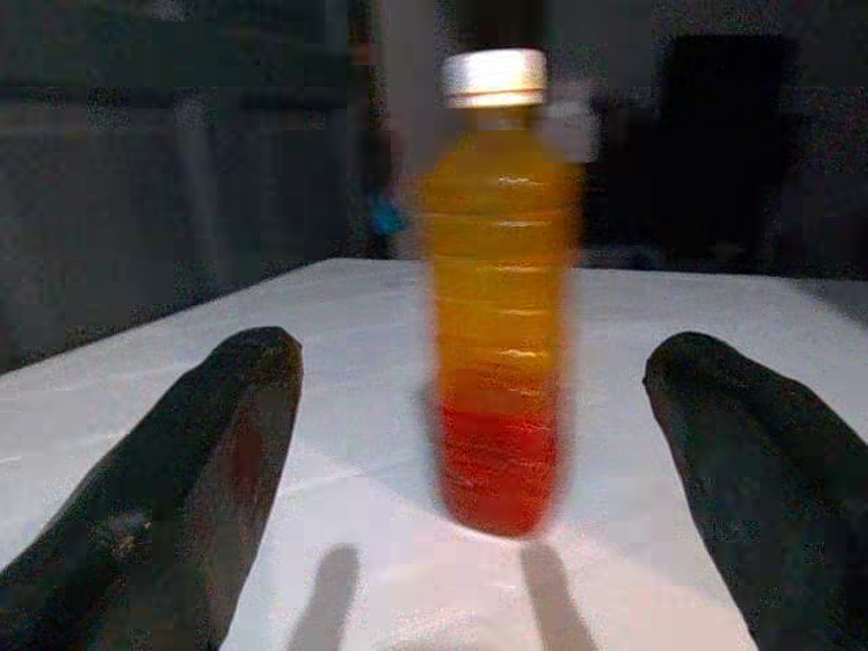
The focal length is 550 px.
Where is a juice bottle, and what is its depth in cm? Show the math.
Pixel: (497, 292)
Edge pixels: (480, 529), (508, 51)
Size in the image = sqrt((508 - 480)^2 + (529 - 51)^2) = 479 px
Actual size ≈ 19.9 cm
Distance = focal length * actual size / size in the image = 550 * 19.9 / 479 = 22.8 cm
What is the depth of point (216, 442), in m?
0.07
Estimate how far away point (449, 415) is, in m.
0.24
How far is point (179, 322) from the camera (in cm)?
58.0
